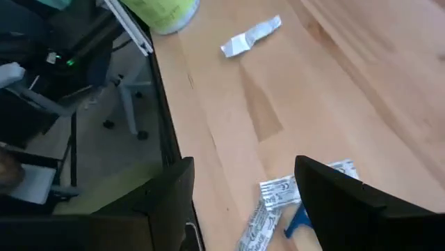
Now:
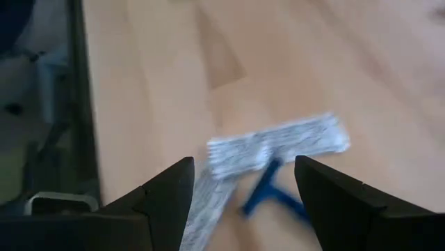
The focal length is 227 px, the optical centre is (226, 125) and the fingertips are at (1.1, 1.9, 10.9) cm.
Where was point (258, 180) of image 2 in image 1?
[296, 210]
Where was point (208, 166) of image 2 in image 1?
[263, 200]
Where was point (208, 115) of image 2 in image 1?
[259, 162]
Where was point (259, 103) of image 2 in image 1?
[294, 152]
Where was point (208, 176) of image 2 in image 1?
[263, 207]
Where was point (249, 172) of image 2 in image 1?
[291, 204]
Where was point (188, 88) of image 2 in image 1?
[242, 141]
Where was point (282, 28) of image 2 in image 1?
[310, 83]
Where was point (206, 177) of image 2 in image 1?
[261, 208]
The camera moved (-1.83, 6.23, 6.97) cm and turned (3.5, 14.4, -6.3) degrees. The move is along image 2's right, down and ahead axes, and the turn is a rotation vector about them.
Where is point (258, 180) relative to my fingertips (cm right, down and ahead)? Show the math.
Match in image 1: (296, 210)
Lens distortion: small
With the camera's turn undone = (296, 210) rotated by (-3.5, -14.4, 6.3) degrees = (228, 227)
Disparity in y = 227 − 180 = 47 px
Pixels from centre = 227 − 125 = 102 px
Depth = (focal length × move down − pixels from centre × move ahead) ÷ disparity = (227 × 6.23 − 102 × 6.97) ÷ 47 = (1414.21 − 710.94) ÷ 47 = 703.27 ÷ 47 = 15.0 cm
Right of the camera = (x − centre x) × depth ÷ focal length = (258 − 226) × 15.0 ÷ 227 = 2.1 cm
Down from the camera = (y − centre y) × depth ÷ focal length = (180 − 125) × 15.0 ÷ 227 = 3.6 cm
From the fingertips = (right, down, depth) − fingertips = (2.1, 3.6, 15.0) − (1.1, 1.9, 10.9) = (1.0, 1.7, 4.1) cm
Is that point where the fingertips would close? no
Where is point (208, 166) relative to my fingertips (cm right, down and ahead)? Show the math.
Match in image 1: (263, 200)
Lens distortion: small
With the camera's turn undone = (263, 200) rotated by (-3.5, -14.4, 6.3) degrees = (196, 216)
Disparity in y = 216 − 166 = 50 px
Pixels from centre = 216 − 125 = 91 px
Depth = (focal length × move down − pixels from centre × move ahead) ÷ disparity = (227 × 6.23 − 91 × 6.97) ÷ 50 = (1414.21 − 634.27) ÷ 50 = 779.94 ÷ 50 = 15.6 cm
Right of the camera = (x − centre x) × depth ÷ focal length = (208 − 226) × 15.6 ÷ 227 = -1.2 cm
Down from the camera = (y − centre y) × depth ÷ focal length = (166 − 125) × 15.6 ÷ 227 = 2.8 cm
From the fingertips = (right, down, depth) − fingertips = (-1.2, 2.8, 15.6) − (1.1, 1.9, 10.9) = (-2.3, 0.9, 4.7) cm
Is that point where the fingertips would close? no
